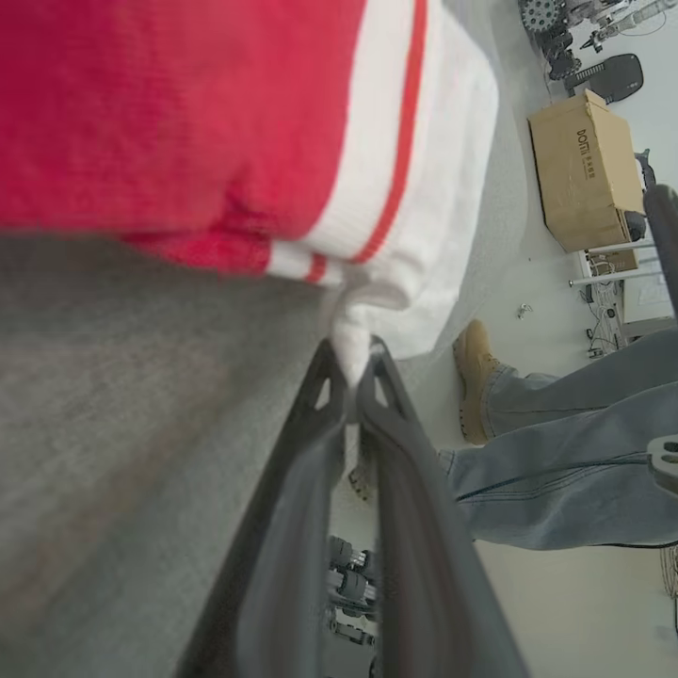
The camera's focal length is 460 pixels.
At full length, the cardboard box at column 590, row 189 measures close to 0.67 meters.
Between the garment at column 583, row 417 and the cardboard box at column 590, row 189, the one that comes first in depth is the garment.
